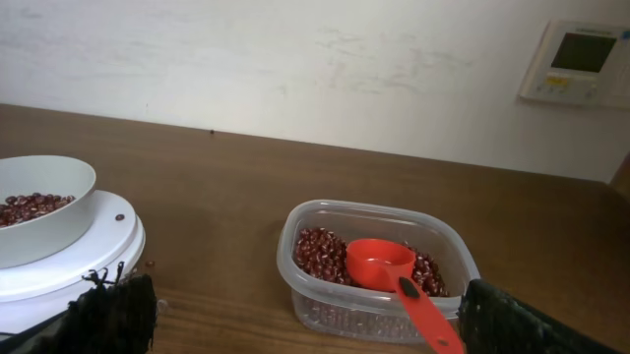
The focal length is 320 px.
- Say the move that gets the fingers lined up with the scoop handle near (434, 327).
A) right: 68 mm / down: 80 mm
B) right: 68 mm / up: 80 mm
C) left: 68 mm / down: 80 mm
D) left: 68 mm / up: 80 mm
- A)
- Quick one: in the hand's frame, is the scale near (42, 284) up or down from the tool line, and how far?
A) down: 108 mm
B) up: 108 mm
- A)
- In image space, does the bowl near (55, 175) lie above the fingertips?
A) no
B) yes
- B)
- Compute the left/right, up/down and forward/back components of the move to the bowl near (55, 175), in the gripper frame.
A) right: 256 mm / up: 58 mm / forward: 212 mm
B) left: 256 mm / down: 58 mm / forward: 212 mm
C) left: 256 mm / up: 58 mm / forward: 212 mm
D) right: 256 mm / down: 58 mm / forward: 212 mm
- B)
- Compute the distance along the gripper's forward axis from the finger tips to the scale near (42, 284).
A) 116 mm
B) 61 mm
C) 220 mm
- A)
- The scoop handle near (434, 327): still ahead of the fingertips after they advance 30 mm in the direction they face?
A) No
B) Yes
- B)
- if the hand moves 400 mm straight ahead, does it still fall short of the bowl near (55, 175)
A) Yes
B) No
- B)
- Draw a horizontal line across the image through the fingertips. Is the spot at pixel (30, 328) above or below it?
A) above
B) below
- B)
